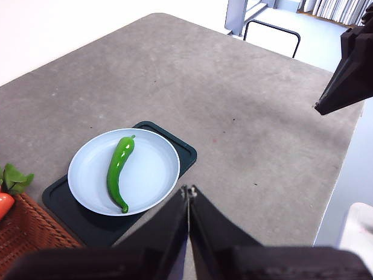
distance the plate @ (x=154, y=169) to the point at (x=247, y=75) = 43 centimetres.
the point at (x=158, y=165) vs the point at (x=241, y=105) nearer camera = The point at (x=158, y=165).
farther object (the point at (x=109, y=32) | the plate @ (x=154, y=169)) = The point at (x=109, y=32).
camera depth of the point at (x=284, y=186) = 54 centimetres.
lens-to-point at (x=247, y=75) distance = 80 centimetres.
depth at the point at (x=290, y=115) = 69 centimetres.
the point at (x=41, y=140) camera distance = 58 centimetres.
